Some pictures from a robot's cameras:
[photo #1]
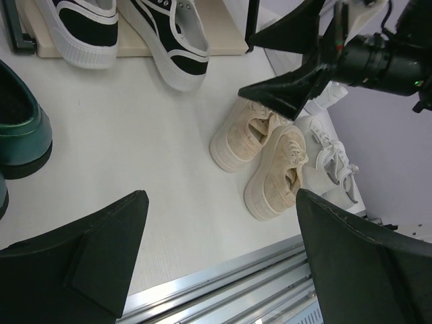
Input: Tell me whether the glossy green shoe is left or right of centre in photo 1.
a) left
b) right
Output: a) left
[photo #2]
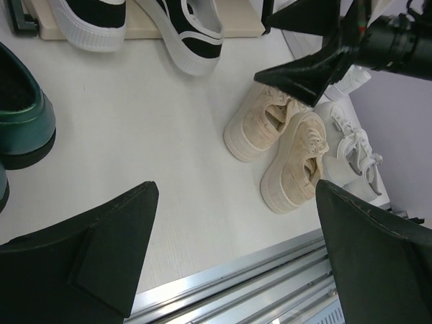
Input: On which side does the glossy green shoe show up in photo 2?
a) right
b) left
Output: b) left
